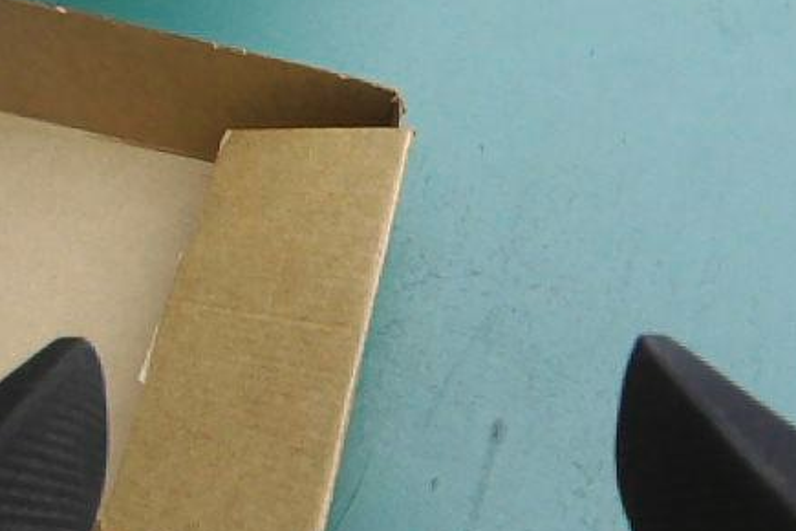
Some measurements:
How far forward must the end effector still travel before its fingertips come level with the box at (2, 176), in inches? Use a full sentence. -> Only counting the approach direction, the box at (2, 176) is forward of the fingertip plane by 12.7 in.
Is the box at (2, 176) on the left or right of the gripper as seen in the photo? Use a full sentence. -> Relative to the end effector, the box at (2, 176) falls on the left.
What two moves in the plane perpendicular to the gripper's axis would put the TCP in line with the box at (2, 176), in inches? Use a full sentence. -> To center the box at (2, 176) on the tool axis, the gripper moves 6.9 in to the left and 3.8 in down.
